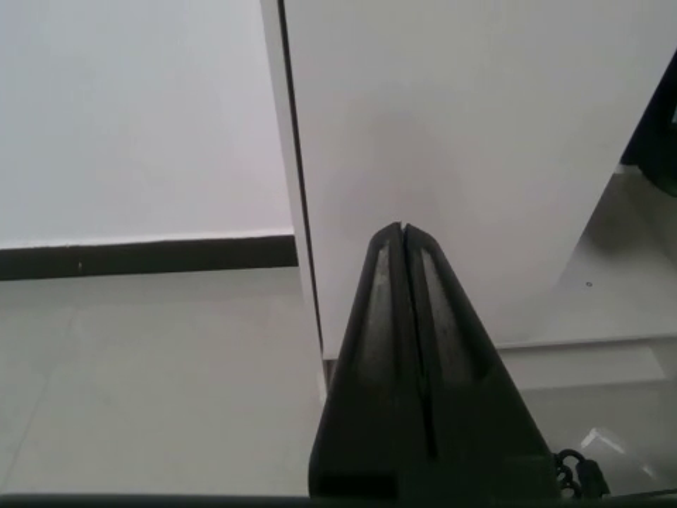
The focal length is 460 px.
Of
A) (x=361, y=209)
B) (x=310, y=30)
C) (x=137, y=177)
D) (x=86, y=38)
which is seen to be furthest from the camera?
(x=137, y=177)

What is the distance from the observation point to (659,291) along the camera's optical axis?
51.4 cm

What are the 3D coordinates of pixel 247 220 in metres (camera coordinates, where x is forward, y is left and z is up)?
(0.662, 0.127, 0.047)

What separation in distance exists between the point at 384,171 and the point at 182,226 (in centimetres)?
44.3

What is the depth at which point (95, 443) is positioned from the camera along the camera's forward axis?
0.568 m

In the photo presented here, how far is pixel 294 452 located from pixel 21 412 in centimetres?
35.0

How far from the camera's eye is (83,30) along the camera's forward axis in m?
0.476

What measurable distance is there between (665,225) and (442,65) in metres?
0.480

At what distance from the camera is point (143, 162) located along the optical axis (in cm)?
58.8

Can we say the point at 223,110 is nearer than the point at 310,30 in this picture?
No

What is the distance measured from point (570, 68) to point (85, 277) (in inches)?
27.96

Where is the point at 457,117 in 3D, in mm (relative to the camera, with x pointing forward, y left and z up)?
(273, -71, 81)

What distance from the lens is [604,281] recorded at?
526 mm

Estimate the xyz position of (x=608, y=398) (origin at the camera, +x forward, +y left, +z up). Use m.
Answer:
(0.575, -0.351, -0.188)

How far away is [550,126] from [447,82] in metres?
0.077

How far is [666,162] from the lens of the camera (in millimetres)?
351

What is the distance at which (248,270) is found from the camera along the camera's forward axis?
0.720 metres

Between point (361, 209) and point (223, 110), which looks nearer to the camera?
point (361, 209)

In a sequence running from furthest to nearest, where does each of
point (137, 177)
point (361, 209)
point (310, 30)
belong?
1. point (137, 177)
2. point (361, 209)
3. point (310, 30)

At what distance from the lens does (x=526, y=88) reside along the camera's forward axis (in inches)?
10.30

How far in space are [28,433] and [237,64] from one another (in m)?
0.507

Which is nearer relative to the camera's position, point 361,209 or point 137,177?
point 361,209

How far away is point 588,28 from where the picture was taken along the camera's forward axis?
0.239m
